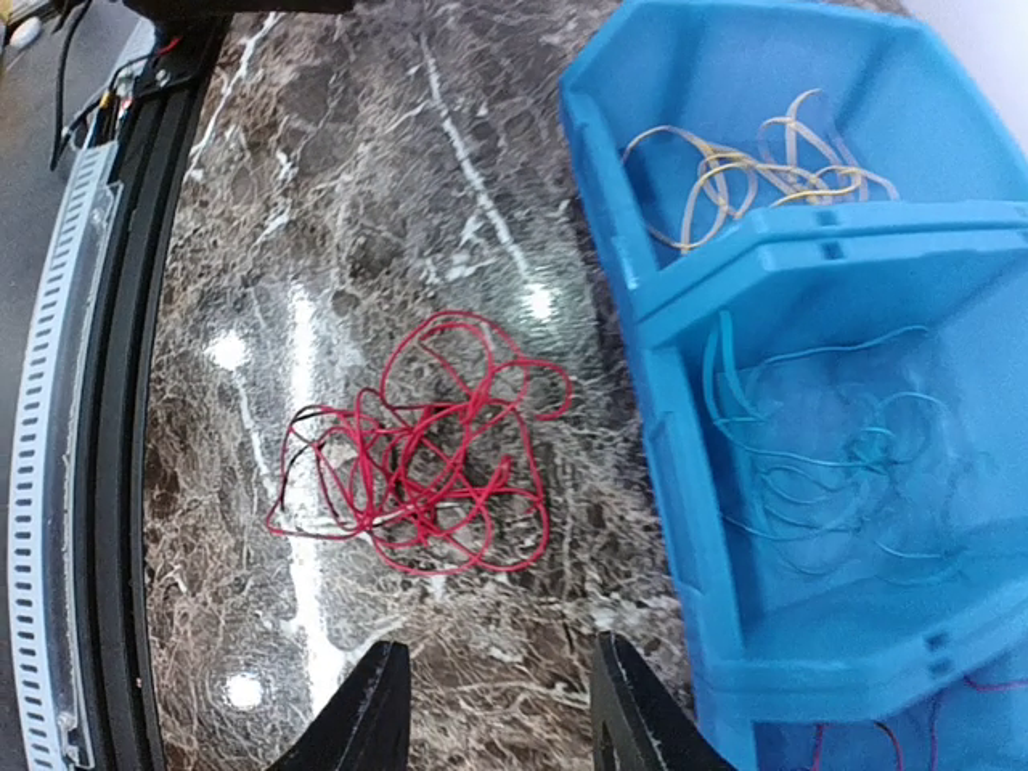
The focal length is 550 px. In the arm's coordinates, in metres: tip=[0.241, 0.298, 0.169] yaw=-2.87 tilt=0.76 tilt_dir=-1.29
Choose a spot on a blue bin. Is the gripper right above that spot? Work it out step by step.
Blue bin: pixel (852, 643)
Going straight down, the gripper lands at: (505, 604)
Gap right in the picture ~ 0.118 m
Gap up in the picture ~ -0.017 m
Picture right, in the arm's axes = (cos(yaw), sin(yaw)) = (cos(-2.87), sin(-2.87)) = (-0.963, -0.268)
Picture up, in the arm's axes = (-sin(yaw), cos(yaw)) = (0.268, -0.963)
Move = gap right * picture right + gap up * picture up = 0.118 * (-0.963, -0.268) + (-0.017) * (0.268, -0.963) = (-0.118, -0.015) m
New position = tip + move = (0.241, 0.298) + (-0.118, -0.015) = (0.123, 0.283) m
Distance to move = sqrt((-0.118)**2 + (-0.015)**2) = 0.119 m
Lined up (within 0.02 m)? 0.119 >= 0.02, so no
